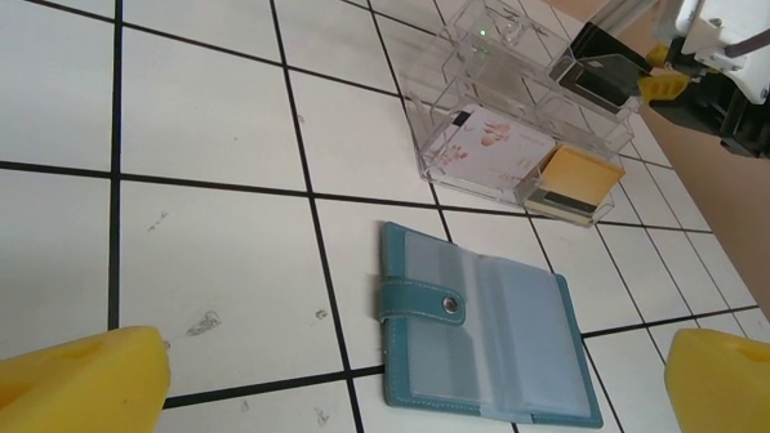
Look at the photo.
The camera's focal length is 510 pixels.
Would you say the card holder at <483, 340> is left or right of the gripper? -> Should be right.
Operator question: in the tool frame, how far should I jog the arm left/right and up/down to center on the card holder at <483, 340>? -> Move the gripper 39 millimetres right and 145 millimetres down.
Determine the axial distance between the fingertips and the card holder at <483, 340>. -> Around 147 millimetres forward.
